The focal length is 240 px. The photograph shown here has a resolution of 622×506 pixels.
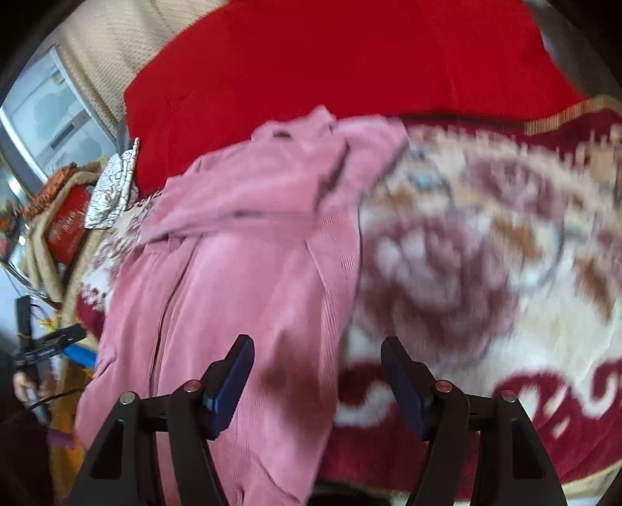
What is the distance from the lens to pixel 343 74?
0.357m

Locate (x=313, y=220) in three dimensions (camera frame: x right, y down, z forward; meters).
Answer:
(-0.002, -0.050, 0.216)

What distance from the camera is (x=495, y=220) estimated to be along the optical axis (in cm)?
17.4

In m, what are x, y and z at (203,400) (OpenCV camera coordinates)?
(-0.039, 0.044, 0.069)

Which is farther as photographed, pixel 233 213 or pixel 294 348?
pixel 233 213

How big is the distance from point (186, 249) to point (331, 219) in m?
0.185

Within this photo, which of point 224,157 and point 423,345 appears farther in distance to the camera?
point 224,157

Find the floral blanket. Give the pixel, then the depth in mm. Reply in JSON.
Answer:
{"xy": [486, 253], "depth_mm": 161}

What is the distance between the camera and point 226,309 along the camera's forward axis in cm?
19.4

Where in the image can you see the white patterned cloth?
[113, 187]

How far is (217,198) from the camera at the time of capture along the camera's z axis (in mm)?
261

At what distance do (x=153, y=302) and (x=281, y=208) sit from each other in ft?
0.632

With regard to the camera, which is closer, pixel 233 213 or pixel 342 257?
pixel 342 257

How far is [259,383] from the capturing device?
0.504ft

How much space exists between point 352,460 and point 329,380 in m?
0.059

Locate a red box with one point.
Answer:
(66, 226)

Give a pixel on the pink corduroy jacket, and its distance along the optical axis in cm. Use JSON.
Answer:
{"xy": [233, 273], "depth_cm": 21.1}

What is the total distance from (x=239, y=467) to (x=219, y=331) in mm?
113

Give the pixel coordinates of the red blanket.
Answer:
(350, 66)

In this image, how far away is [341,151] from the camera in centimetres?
23.5

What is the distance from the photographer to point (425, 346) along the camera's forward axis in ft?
0.470

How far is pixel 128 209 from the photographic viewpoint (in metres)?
0.609
